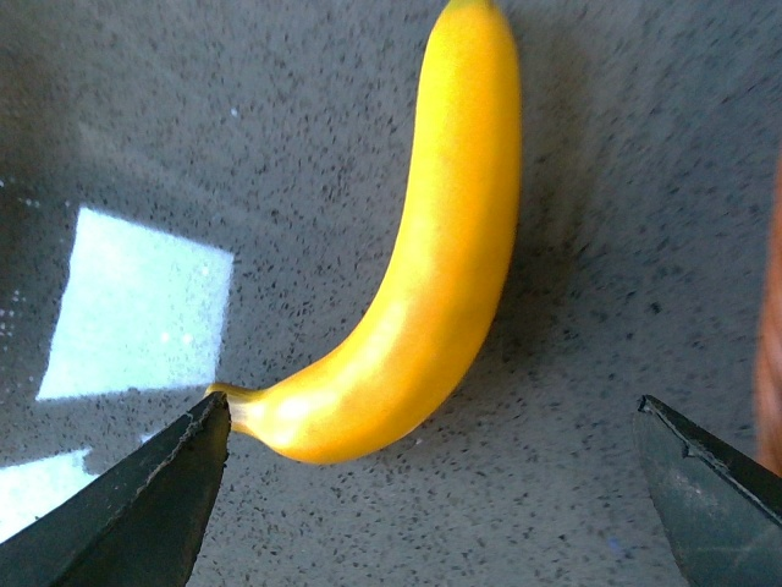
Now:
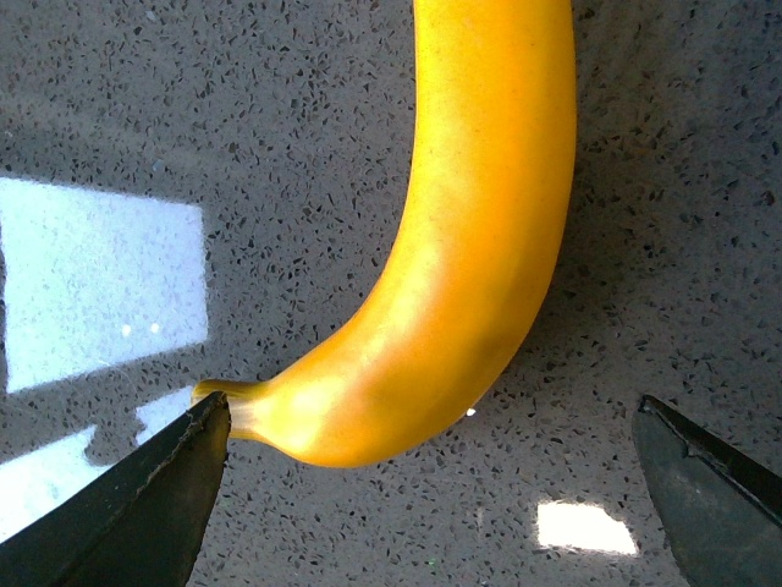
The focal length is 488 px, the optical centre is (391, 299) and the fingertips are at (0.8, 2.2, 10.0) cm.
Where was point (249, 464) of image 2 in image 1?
[238, 460]
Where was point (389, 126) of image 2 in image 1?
[390, 215]
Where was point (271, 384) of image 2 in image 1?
[268, 390]
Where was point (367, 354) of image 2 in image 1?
[347, 367]
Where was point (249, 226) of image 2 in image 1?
[275, 272]
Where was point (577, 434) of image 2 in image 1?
[498, 471]
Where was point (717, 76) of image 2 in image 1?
[626, 215]
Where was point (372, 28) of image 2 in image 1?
[389, 145]
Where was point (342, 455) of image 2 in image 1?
[318, 451]
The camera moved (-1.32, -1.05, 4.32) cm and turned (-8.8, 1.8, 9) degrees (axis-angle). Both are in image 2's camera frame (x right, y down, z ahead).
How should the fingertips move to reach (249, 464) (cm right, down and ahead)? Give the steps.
Match in image 1: (238, 460)
Lens distortion: small
With the camera's turn undone = (238, 460) rotated by (8.8, -1.8, -9) degrees = (248, 404)
Parallax in y = 404 - 464 = -60 px
Pixels from centre = 404 - 299 = 105 px
Depth = (focal length · move down - pixels from centre · move ahead) / parallax = (488 · (-1.05) - 105 · 4.32) / (-60) = (-512.4 - 453.6) / (-60) = -966 / (-60) = 16.1 cm
Right of the camera = (x - centre x) · depth / focal length = (249 - 391) · 16.1 / 488 = -4.7 cm
Down from the camera = (y - centre y) · depth / focal length = (464 - 299) · 16.1 / 488 = 5.4 cm
From the fingertips = (right, down, depth) - fingertips = (-4.7, 5.4, 16.1) - (0.8, 2.2, 10.0) = (-5.5, 3.2, 6.1) cm
Between the fingers? no
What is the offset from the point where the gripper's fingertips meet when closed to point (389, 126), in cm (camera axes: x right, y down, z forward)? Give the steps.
Match in image 1: (390, 215)
Lens distortion: small
With the camera's turn undone = (390, 215) rotated by (8.8, -1.8, -9) degrees = (355, 138)
Parallax in x = 355 - 389 = -34 px
Pixels from centre = 355 - 391 = -36 px
Depth = (focal length · move right - pixels from centre · move ahead) / parallax = (488 · (-1.32) - (-36) · 4.32) / (-34) = (-644.16 - (-155.52)) / (-34) = -488.64 / (-34) = 14.4 cm
Right of the camera = (x - centre x) · depth / focal length = (389 - 391) · 14.4 / 488 = -0.1 cm
Down from the camera = (y - centre y) · depth / focal length = (126 - 299) · 14.4 / 488 = -5.1 cm
From the fingertips = (right, down, depth) - fingertips = (-0.1, -5.1, 14.4) - (0.8, 2.2, 10.0) = (-0.9, -7.3, 4.4) cm
Between the fingers? no
